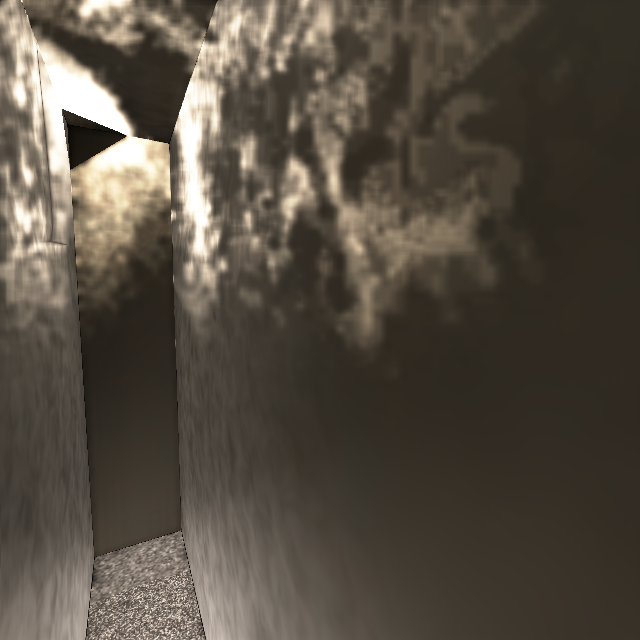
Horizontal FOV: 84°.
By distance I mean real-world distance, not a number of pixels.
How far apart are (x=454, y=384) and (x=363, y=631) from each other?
0.243m

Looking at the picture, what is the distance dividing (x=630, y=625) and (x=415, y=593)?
0.438 feet

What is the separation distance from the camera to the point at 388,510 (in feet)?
0.839

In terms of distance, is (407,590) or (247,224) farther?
(247,224)

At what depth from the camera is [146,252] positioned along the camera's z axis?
4.146ft

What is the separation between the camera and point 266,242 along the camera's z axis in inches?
17.73

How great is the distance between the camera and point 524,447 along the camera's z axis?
165 millimetres

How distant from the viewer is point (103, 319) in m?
1.221

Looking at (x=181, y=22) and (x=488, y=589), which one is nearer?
(x=488, y=589)

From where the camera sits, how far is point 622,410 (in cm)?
13.2

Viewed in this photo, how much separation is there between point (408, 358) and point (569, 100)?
5.94 inches

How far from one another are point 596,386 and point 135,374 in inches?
55.24

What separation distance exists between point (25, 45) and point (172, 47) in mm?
257

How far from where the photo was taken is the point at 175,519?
4.639 feet

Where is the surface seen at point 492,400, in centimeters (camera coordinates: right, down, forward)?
(8.8, 4.1, 17.9)

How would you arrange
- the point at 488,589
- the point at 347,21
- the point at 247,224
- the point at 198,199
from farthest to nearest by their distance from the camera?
1. the point at 198,199
2. the point at 247,224
3. the point at 347,21
4. the point at 488,589

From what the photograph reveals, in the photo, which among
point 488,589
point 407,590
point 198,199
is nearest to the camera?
point 488,589

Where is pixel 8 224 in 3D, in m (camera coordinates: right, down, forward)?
(-0.436, -0.134, 0.491)

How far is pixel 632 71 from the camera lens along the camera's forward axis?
12.5cm

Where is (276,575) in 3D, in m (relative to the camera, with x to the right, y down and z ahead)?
(-0.058, 0.341, 0.469)

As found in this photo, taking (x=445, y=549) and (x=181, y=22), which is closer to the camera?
(x=445, y=549)

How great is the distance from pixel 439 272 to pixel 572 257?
0.229ft

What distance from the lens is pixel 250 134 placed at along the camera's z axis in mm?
487
